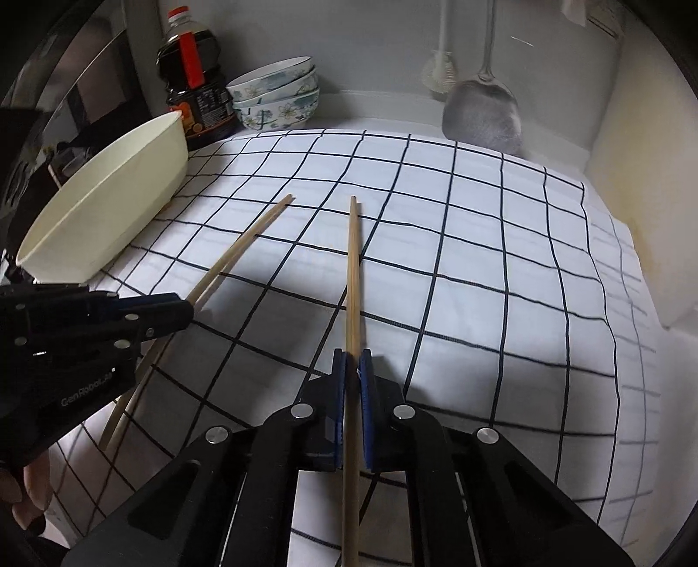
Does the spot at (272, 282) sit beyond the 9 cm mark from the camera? yes
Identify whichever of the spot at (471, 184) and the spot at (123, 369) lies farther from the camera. the spot at (471, 184)
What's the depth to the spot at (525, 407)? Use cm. roughly 11 cm
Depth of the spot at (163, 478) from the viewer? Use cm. roughly 4 cm
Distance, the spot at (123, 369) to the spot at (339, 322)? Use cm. roughly 11 cm
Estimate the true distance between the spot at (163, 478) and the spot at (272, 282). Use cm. roughly 13 cm
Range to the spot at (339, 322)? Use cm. roughly 14 cm
